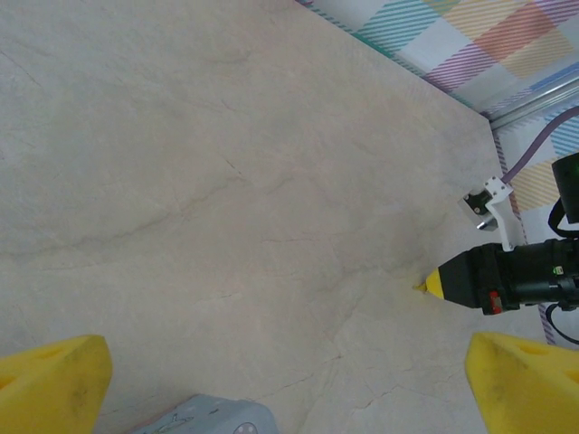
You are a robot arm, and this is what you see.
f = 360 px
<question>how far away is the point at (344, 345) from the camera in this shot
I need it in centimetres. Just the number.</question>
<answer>33.2</answer>
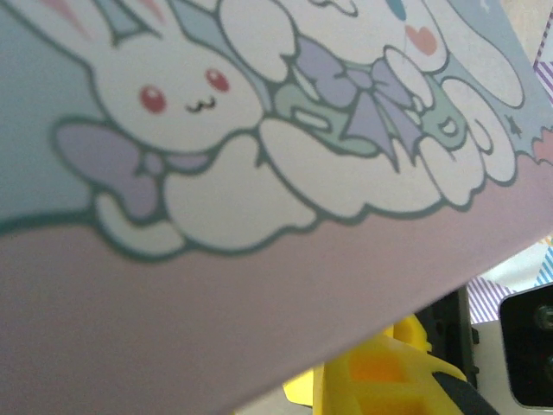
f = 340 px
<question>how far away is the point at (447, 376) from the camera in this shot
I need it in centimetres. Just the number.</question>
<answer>6.1</answer>
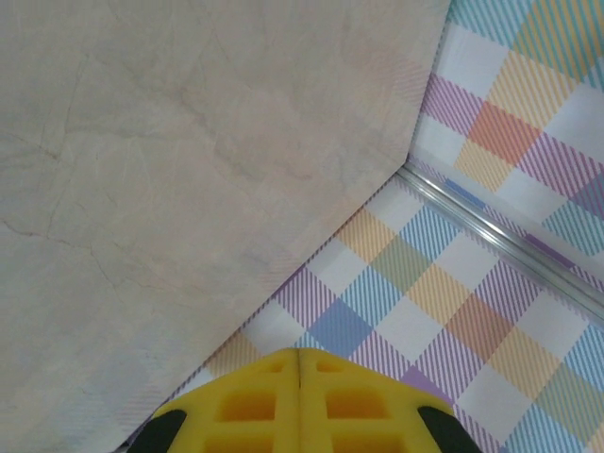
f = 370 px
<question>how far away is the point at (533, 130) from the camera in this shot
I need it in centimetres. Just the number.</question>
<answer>50.8</answer>
